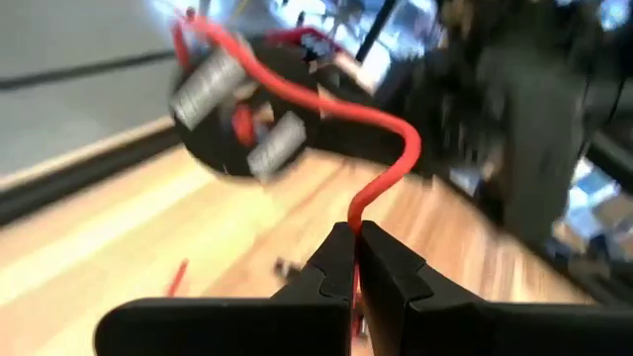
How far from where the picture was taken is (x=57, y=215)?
0.859 ft

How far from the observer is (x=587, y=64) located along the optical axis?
0.143 meters

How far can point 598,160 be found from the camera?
2.306 ft

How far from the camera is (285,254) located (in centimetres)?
32.8

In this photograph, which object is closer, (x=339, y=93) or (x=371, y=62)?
(x=339, y=93)

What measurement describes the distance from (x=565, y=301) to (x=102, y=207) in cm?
61.1

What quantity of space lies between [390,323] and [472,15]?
138mm

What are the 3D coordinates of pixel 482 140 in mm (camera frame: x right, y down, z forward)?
(63, -16, 123)

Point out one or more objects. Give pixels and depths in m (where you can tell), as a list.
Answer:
- spool (232, 109): 0.141 m
- thin red wire (326, 104)

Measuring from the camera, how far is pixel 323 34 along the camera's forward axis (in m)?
2.351

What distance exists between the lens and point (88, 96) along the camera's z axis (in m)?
1.362

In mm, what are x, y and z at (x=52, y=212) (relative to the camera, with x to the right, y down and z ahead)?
(-220, 26, 262)

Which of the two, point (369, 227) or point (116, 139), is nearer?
point (369, 227)

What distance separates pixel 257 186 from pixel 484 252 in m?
0.341

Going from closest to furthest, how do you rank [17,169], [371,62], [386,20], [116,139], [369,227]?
[369,227], [116,139], [17,169], [386,20], [371,62]

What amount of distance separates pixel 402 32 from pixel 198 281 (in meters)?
3.249

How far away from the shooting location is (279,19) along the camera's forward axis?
8.749ft

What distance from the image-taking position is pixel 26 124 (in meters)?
1.165
